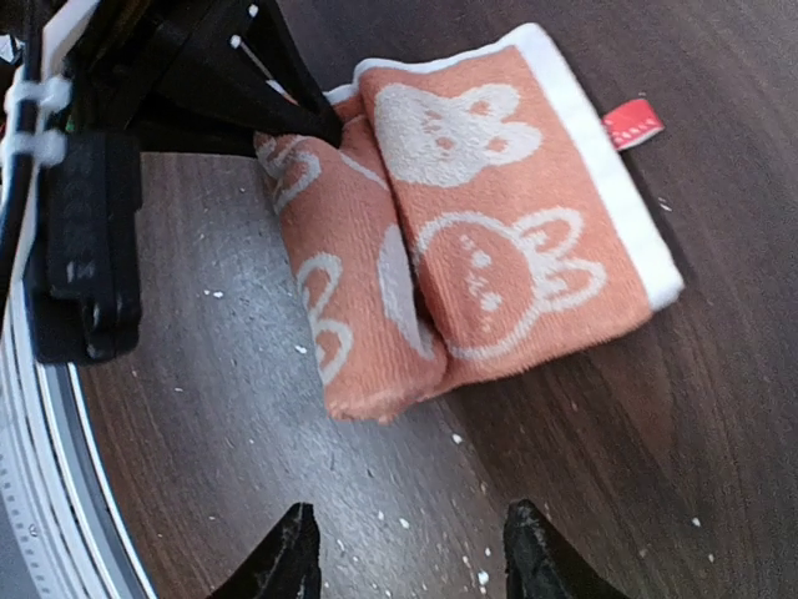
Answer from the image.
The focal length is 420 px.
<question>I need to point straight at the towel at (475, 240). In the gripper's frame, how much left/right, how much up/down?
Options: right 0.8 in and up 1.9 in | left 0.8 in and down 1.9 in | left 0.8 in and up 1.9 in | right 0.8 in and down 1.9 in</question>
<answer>right 0.8 in and up 1.9 in</answer>
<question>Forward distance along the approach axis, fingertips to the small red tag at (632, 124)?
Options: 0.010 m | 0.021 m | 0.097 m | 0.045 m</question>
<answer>0.097 m</answer>
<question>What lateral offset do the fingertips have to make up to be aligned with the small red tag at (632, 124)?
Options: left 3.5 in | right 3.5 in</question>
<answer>right 3.5 in</answer>
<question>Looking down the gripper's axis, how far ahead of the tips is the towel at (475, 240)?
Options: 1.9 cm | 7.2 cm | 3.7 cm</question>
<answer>7.2 cm</answer>
